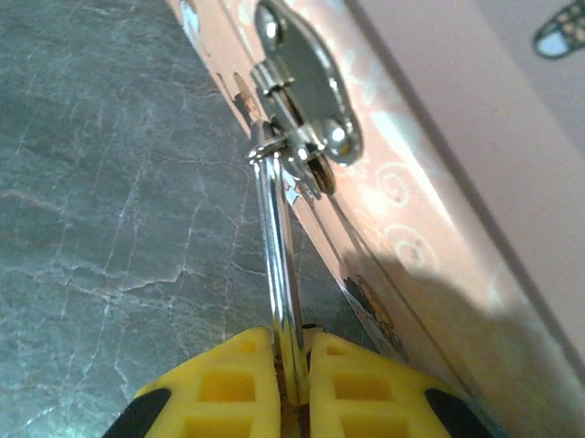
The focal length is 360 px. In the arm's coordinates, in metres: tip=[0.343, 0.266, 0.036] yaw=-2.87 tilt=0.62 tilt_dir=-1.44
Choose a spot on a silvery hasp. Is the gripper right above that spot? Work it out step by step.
Silvery hasp: at (306, 100)
Where the gripper would land: (297, 350)
Error right in the picture ~ -0.002 m
Error up in the picture ~ 0.047 m
Picture right, in the arm's axes = (cos(yaw), sin(yaw)) = (cos(-2.87), sin(-2.87)) = (-0.963, -0.268)
Picture up, in the arm's axes = (-sin(yaw), cos(yaw)) = (0.268, -0.963)
Move = error right * picture right + error up * picture up = -0.002 * (-0.963, -0.268) + 0.047 * (0.268, -0.963) = (0.015, -0.045) m
New position = tip + move = (0.343, 0.266) + (0.015, -0.045) = (0.358, 0.221) m
Distance to move = sqrt(0.015**2 + (-0.045)**2) = 0.047 m
Lined up (within 0.02 m)? 0.047 >= 0.02, so no
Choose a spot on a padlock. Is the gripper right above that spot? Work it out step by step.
Padlock: at (279, 265)
Where the gripper would land: (297, 350)
Error right in the picture ~ -0.005 m
Error up in the picture ~ 0.021 m
Picture right, in the arm's axes = (cos(yaw), sin(yaw)) = (cos(-2.87), sin(-2.87)) = (-0.963, -0.268)
Picture up, in the arm's axes = (-sin(yaw), cos(yaw)) = (0.268, -0.963)
Move = error right * picture right + error up * picture up = -0.005 * (-0.963, -0.268) + 0.021 * (0.268, -0.963) = (0.010, -0.019) m
New position = tip + move = (0.343, 0.266) + (0.010, -0.019) = (0.353, 0.247) m
Distance to move = sqrt(0.010**2 + (-0.019)**2) = 0.021 m
Lined up (within 0.02 m)? 0.021 >= 0.02, so no
